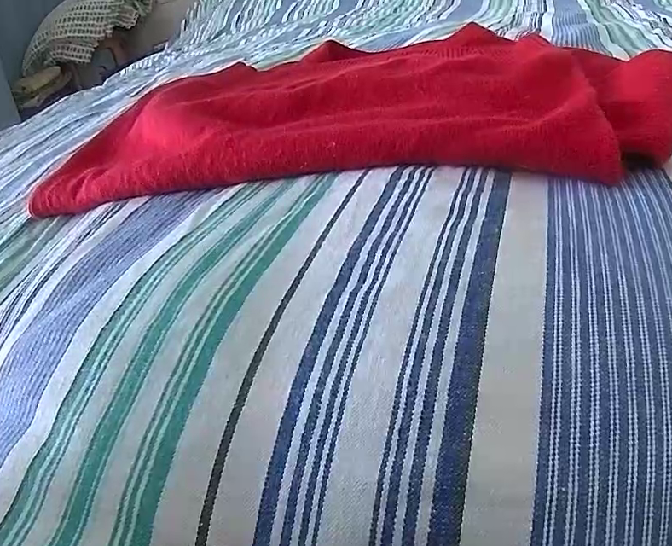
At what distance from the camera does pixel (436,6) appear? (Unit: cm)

101.2 centimeters

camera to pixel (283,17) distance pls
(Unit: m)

1.284 meters

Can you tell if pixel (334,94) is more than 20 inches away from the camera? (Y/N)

N

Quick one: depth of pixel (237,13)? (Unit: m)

1.447 meters

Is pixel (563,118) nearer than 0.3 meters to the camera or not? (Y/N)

Y

